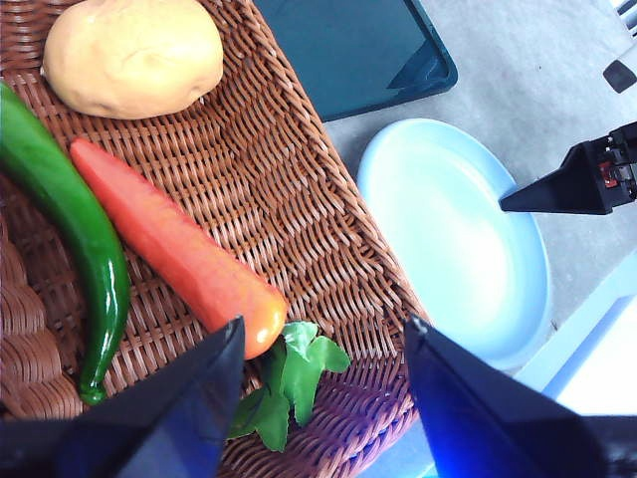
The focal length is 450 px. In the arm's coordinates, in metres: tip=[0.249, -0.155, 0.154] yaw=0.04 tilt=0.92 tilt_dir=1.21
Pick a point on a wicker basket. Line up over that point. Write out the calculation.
Wicker basket: at (299, 189)
Where the gripper would land: (205, 405)
Error right in the picture ~ 0.034 m
Error up in the picture ~ 0.121 m
Picture right, in the arm's axes = (cos(yaw), sin(yaw)) = (cos(0.04), sin(0.04)) = (0.999, 0.040)
Picture up, in the arm's axes = (-sin(yaw), cos(yaw)) = (-0.040, 0.999)
Move = error right * picture right + error up * picture up = 0.034 * (0.999, 0.040) + 0.121 * (-0.040, 0.999) = (0.029, 0.122) m
Goal = tip + move = (0.249, -0.155) + (0.029, 0.122) = (0.278, -0.033) m
Distance to move = sqrt(0.029**2 + 0.122**2) = 0.125 m
Lined up before the move (within 0.02 m)? 0.125 >= 0.02, so no
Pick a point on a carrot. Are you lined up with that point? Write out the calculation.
Carrot: at (179, 248)
Where the gripper would land: (205, 405)
Error right in the picture ~ -0.029 m
Error up in the picture ~ 0.067 m
Picture right, in the arm's axes = (cos(yaw), sin(yaw)) = (cos(0.04), sin(0.04)) = (0.999, 0.040)
Picture up, in the arm's axes = (-sin(yaw), cos(yaw)) = (-0.040, 0.999)
Move = error right * picture right + error up * picture up = -0.029 * (0.999, 0.040) + 0.067 * (-0.040, 0.999) = (-0.032, 0.066) m
Goal = tip + move = (0.249, -0.155) + (-0.032, 0.066) = (0.217, -0.089) m
Distance to move = sqrt((-0.032)**2 + 0.066**2) = 0.073 m
Lined up (within 0.02 m)? 0.073 >= 0.02, so no
